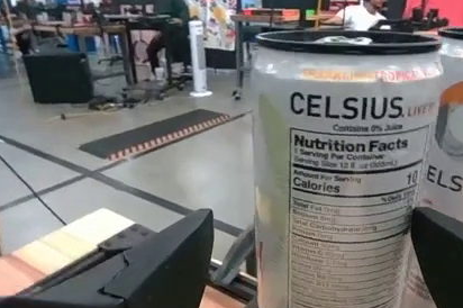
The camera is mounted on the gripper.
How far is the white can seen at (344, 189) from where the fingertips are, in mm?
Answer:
19
